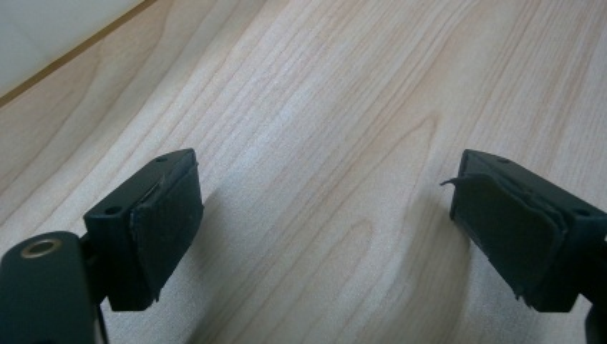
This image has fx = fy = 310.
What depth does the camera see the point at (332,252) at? 96 millimetres
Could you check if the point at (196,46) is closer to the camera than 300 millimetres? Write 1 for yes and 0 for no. 1
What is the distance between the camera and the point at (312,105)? 118 millimetres
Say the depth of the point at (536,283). 62 millimetres
